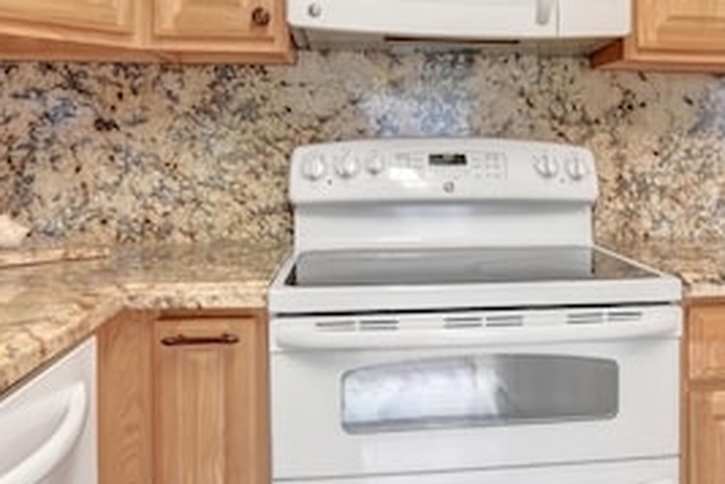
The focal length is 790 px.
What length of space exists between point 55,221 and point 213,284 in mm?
772

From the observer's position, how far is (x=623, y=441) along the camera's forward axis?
1523 millimetres

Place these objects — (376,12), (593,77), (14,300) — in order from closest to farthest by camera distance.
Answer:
(14,300), (376,12), (593,77)

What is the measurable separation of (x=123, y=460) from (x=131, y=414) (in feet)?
0.25

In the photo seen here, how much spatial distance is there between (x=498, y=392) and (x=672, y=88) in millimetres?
1074

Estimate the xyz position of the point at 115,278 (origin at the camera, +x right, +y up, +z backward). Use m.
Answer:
(-0.45, -0.06, -1.60)

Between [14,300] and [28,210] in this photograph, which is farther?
[28,210]

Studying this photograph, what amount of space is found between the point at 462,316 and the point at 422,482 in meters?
0.31

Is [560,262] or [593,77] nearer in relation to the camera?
[560,262]

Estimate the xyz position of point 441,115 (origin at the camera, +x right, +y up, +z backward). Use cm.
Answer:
(22, 34, -208)

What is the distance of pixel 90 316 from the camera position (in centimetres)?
133

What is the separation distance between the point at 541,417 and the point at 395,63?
1.01 metres

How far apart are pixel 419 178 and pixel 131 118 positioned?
762 millimetres

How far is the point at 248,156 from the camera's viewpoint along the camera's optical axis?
6.95 ft

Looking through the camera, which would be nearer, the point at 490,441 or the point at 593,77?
the point at 490,441

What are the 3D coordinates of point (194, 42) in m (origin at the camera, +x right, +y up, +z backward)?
(-0.36, 0.45, -1.78)

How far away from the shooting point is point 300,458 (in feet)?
5.05

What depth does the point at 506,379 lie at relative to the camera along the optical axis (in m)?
1.52

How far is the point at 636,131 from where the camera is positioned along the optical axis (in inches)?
81.9

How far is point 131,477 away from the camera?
1.56 metres

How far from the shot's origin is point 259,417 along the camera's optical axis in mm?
1570

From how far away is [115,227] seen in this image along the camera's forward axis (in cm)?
214

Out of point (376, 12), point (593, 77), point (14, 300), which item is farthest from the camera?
point (593, 77)
